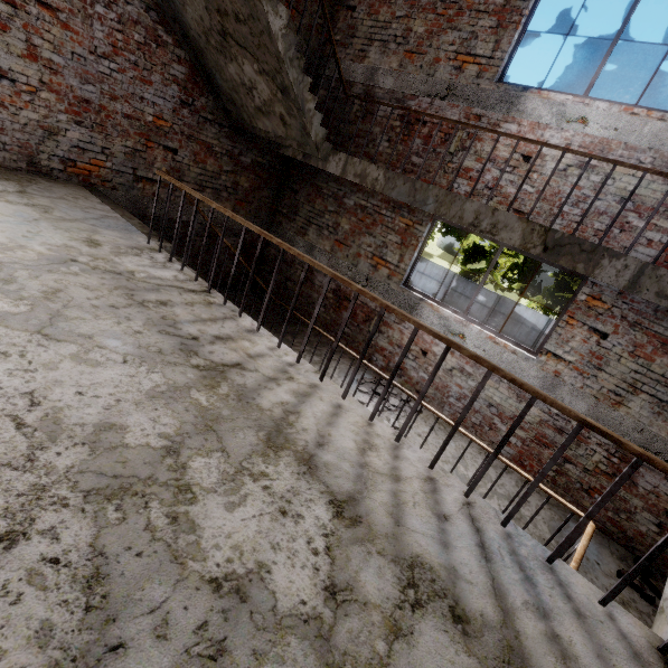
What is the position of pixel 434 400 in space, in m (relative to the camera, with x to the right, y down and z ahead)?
(1.87, 1.22, 6.63)

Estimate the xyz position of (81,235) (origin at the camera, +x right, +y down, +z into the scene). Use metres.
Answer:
(-2.58, -1.01, 3.67)

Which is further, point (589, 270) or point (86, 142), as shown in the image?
point (86, 142)

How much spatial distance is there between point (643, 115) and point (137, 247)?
645cm

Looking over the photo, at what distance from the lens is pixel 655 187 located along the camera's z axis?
454cm

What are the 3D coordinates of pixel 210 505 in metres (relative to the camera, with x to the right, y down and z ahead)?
(-0.53, 0.74, 1.58)

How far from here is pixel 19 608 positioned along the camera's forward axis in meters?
1.08

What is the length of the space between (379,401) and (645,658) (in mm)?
1748

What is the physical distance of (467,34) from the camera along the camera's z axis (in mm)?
5623

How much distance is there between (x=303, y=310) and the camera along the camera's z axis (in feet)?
27.2

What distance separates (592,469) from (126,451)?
243 inches

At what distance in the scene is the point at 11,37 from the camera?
417 cm

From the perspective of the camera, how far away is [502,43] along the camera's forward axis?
5.34 metres

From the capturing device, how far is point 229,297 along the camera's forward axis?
316 inches

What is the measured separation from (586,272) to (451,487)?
9.66ft

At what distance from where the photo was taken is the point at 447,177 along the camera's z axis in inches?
238

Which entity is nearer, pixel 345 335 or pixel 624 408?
pixel 624 408

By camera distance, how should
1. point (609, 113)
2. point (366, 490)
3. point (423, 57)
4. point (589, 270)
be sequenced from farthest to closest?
point (423, 57), point (609, 113), point (589, 270), point (366, 490)

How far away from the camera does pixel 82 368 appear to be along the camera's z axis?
202 centimetres

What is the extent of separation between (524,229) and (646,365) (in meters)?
2.69

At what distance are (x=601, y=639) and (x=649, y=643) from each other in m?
0.31

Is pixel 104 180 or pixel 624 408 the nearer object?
pixel 624 408

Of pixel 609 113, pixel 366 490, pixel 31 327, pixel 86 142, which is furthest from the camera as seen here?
pixel 86 142
